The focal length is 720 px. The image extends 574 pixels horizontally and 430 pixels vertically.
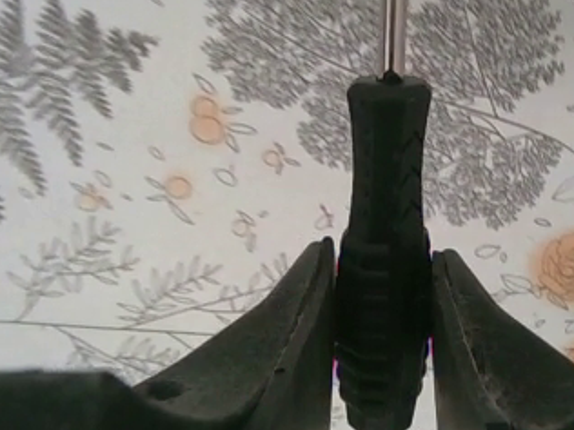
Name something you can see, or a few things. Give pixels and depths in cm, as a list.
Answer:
- screwdriver (385, 229): 13.3 cm

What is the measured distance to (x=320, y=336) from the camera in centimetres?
10.9

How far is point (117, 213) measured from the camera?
0.270 m

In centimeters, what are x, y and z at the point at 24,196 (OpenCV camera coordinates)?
(-9.4, -0.7, 27.4)

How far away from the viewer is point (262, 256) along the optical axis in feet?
0.873

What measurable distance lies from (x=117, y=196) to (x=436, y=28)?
0.129 m

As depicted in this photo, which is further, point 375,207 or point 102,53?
point 102,53

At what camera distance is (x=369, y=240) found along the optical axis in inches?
5.30

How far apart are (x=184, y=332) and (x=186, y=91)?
9.1cm

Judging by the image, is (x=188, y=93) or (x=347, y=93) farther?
(x=188, y=93)

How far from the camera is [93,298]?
282 mm

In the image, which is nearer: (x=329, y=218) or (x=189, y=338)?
(x=329, y=218)

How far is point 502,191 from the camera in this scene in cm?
24.5

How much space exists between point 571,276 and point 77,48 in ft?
0.630

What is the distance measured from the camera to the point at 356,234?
0.136 m

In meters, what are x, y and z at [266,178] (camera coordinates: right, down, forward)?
(-0.007, -0.013, 0.257)

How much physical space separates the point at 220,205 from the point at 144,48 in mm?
61

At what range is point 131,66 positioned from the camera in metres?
0.253
